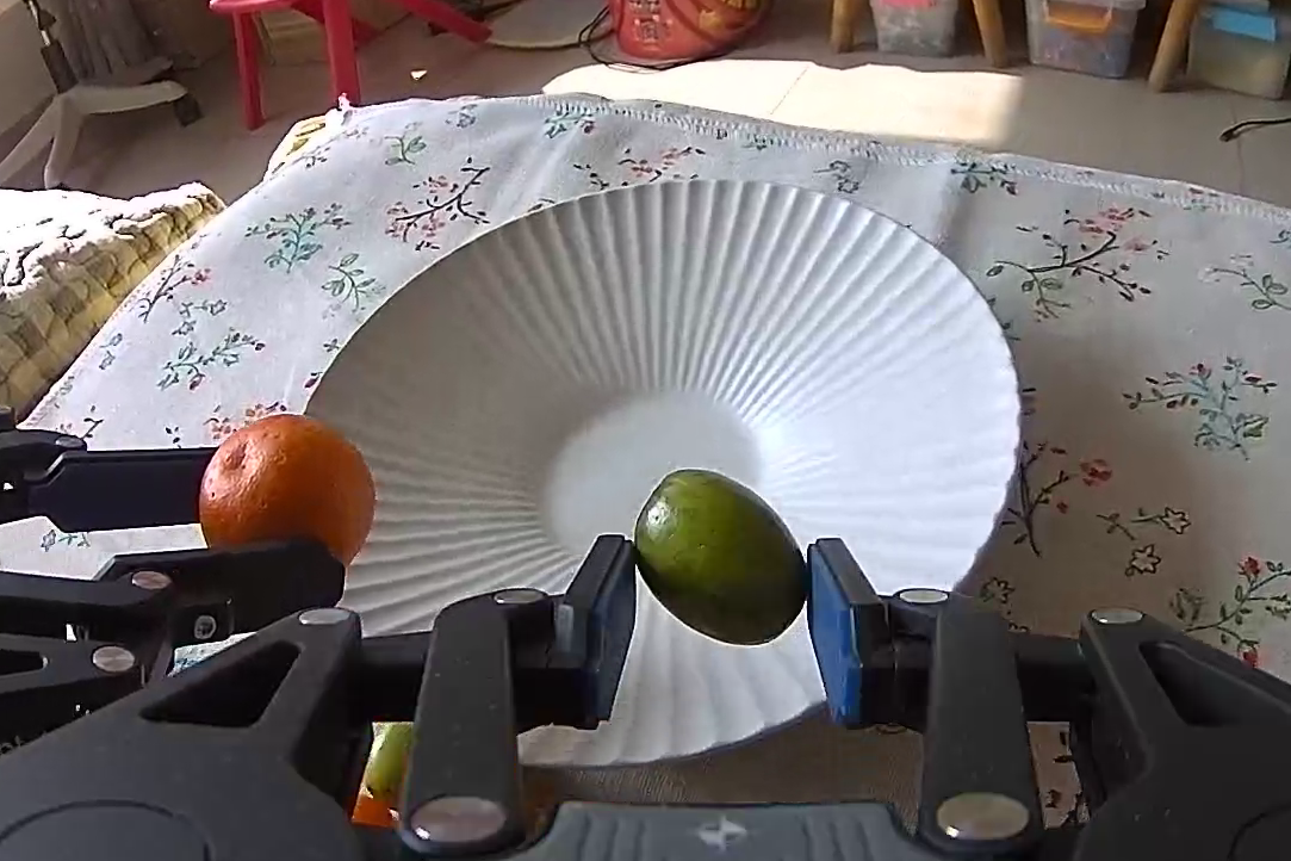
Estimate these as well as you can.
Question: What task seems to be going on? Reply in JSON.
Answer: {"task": "placing fruit on a plate"}

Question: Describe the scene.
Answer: A black gripper holds a green oval fruit over a ridged white plate on a floral-patterned cloth. Another gripper at the left is by an orange citrus fruit. A red stool and clear storage boxes are in the background, with sunlight on the floor.

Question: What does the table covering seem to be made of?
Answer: It seems to be made of woven fabric.

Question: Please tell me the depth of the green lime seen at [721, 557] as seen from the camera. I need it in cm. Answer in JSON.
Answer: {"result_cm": 13.3}

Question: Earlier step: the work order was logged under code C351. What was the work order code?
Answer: Code C351.

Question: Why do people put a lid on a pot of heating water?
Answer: A lid keeps heat in, so the water boils sooner.

